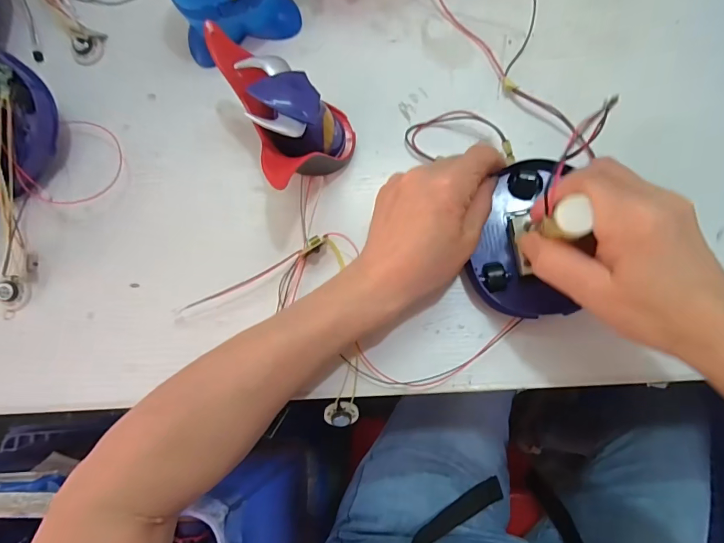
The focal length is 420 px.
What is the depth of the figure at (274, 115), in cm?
30.3
